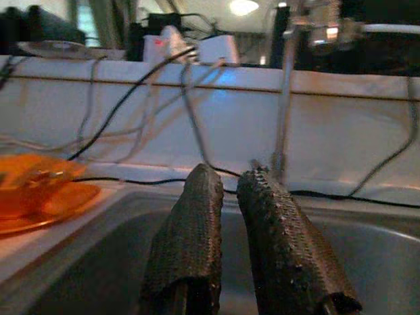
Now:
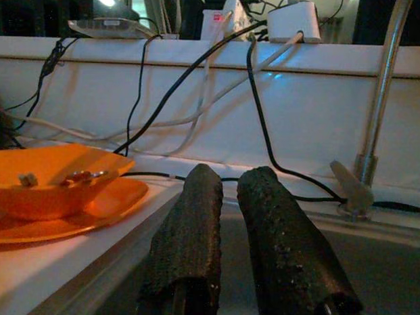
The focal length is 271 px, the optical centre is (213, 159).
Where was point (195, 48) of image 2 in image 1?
[139, 68]
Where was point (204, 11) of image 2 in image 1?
[145, 37]
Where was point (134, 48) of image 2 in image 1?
[83, 67]
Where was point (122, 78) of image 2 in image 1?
[72, 94]
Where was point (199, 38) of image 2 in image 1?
[141, 59]
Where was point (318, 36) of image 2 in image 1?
[235, 62]
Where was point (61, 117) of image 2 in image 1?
[11, 130]
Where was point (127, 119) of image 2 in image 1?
[78, 130]
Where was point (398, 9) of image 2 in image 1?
[289, 45]
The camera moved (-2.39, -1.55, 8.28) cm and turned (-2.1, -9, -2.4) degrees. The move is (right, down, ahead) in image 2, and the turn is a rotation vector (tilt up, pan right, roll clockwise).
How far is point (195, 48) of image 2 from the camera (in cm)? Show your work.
In image 1: (139, 68)
Lens distortion: small
Without the rotation = (139, 68) rotated by (2.1, 9, 2.4) degrees = (187, 57)
Parallax in y = 57 - 48 = 9 px, too small to triangulate
Estimated depth ≈ 43.1 cm
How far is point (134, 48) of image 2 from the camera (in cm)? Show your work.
In image 1: (83, 67)
Lens distortion: small
Without the rotation = (83, 67) rotated by (2.1, 9, 2.4) degrees = (135, 57)
Parallax in y = 57 - 48 = 9 px, too small to triangulate
Estimated depth ≈ 45.9 cm
